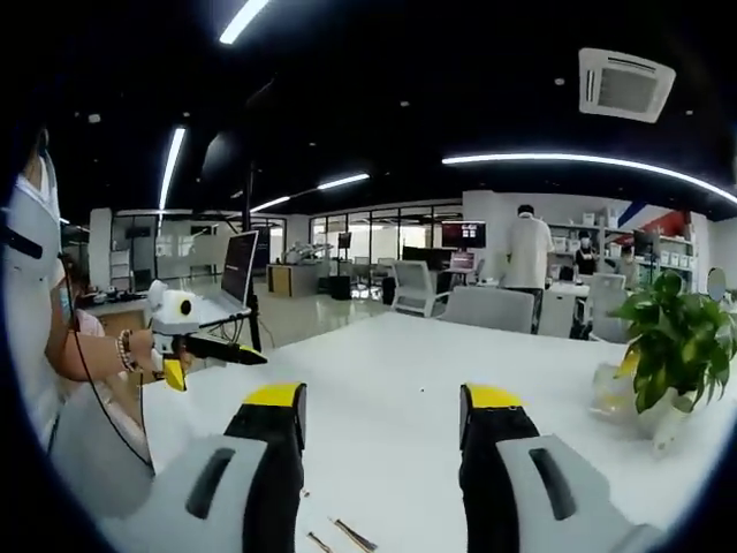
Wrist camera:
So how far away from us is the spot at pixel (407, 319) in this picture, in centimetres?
116.9 centimetres from the camera.

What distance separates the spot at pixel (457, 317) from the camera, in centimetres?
Roughly 122.7 centimetres from the viewpoint.

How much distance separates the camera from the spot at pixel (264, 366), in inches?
24.8 inches, roughly.

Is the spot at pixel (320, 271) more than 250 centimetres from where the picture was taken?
Yes

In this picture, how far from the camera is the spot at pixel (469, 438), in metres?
Close to 0.071 metres.

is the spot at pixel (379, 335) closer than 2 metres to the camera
Yes

